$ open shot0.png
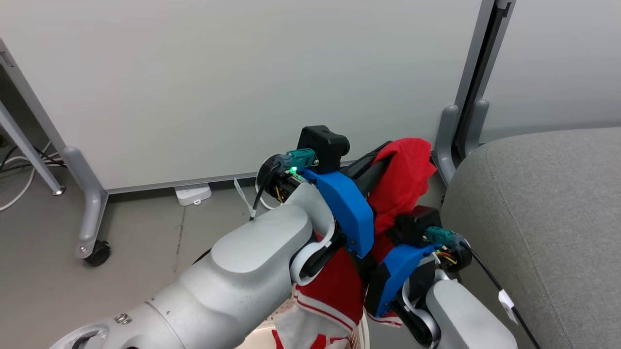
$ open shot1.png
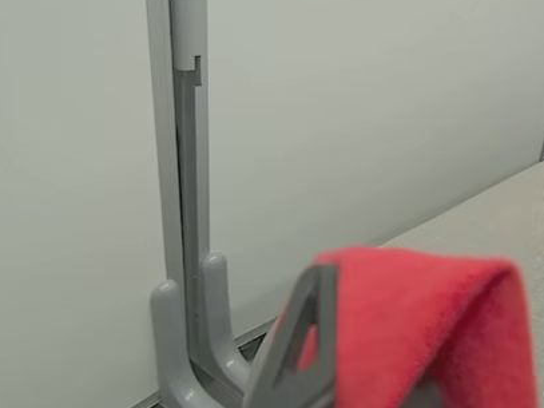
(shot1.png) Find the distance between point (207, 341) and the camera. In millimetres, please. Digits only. 896
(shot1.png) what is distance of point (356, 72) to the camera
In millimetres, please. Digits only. 928
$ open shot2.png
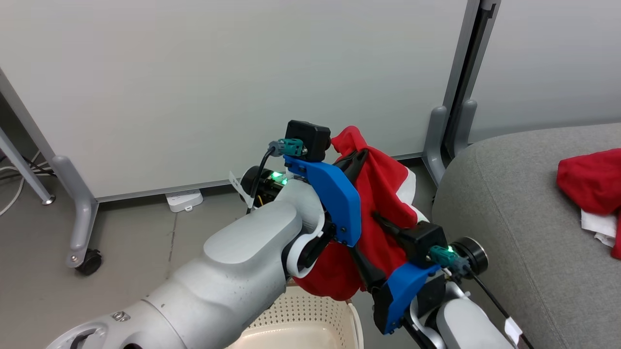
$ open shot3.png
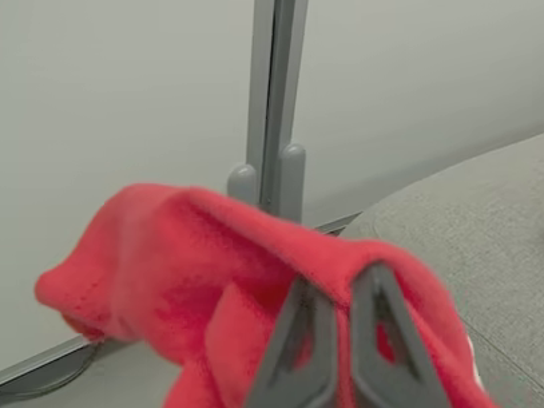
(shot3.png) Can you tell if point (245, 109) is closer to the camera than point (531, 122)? Yes
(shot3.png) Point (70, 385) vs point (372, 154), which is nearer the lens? point (70, 385)
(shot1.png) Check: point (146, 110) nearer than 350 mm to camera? No
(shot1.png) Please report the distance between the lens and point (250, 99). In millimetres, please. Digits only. 808
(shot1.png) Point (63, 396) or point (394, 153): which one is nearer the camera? point (63, 396)
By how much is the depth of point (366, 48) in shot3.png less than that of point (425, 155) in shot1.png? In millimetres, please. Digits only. 319
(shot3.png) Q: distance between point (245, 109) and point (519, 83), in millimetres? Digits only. 565
